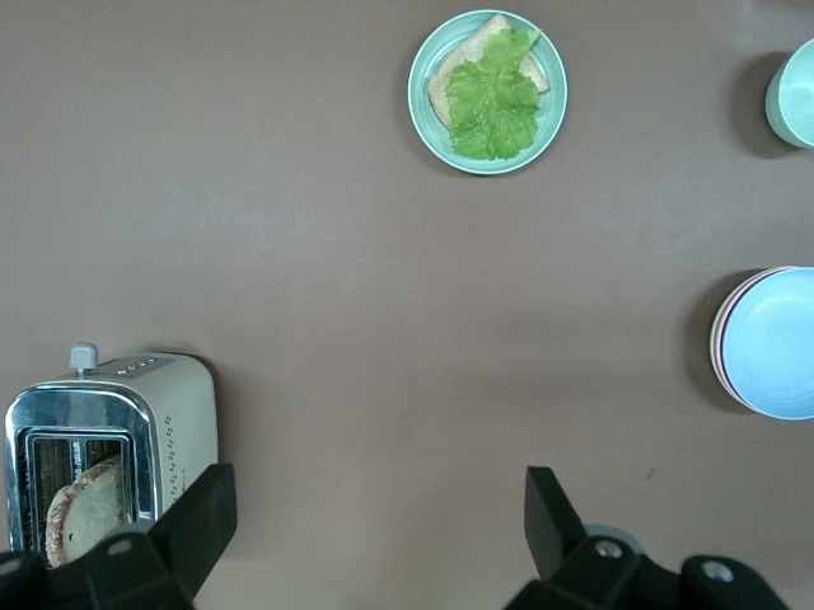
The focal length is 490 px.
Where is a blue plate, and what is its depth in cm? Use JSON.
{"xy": [775, 341], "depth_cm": 65.6}
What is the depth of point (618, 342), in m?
0.669
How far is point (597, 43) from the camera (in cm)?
63.0
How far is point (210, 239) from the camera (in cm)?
64.6
